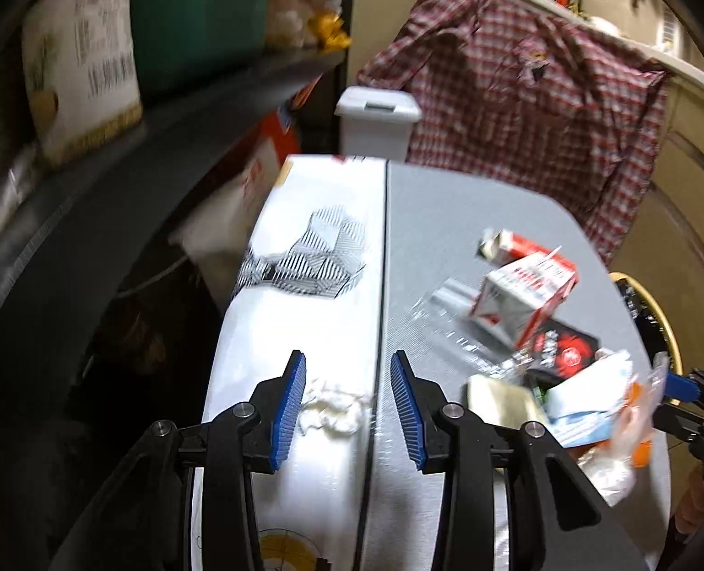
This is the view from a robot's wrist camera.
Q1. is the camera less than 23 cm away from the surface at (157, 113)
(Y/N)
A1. Y.

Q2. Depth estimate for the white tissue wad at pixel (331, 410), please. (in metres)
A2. 0.165 m.

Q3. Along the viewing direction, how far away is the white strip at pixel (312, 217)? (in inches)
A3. 11.2 in.

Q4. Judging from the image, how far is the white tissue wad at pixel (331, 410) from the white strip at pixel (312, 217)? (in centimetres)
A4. 19.4 cm.

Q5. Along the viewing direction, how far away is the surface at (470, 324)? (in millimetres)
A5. 222 mm.

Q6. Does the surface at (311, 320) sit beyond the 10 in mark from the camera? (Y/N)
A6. N.

